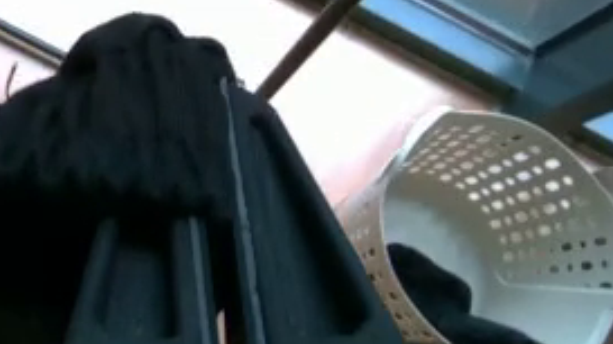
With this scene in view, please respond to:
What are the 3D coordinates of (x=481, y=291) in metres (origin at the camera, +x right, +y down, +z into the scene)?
(0.305, 0.214, 1.434)

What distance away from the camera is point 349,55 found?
150.0cm

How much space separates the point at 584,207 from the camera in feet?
4.155

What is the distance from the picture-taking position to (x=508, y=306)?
4.531ft

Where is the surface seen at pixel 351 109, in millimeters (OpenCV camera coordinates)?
(80, -124, 1478)

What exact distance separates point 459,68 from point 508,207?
318mm

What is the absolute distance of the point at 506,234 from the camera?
4.624ft

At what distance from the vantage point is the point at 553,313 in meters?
1.289

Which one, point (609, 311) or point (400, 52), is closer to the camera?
point (609, 311)

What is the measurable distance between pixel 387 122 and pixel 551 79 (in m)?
0.295

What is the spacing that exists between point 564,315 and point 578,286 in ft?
0.171

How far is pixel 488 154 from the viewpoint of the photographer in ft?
4.271

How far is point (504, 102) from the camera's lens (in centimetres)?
157.0

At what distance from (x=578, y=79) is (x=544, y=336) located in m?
0.436

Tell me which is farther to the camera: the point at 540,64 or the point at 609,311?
the point at 540,64

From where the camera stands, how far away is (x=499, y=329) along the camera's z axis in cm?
122.2

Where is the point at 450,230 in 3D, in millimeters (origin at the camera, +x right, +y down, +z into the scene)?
(257, 107, 1463)

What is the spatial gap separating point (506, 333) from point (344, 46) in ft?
2.048

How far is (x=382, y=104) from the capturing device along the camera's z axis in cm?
150.5

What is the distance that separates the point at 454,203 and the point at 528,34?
0.375m
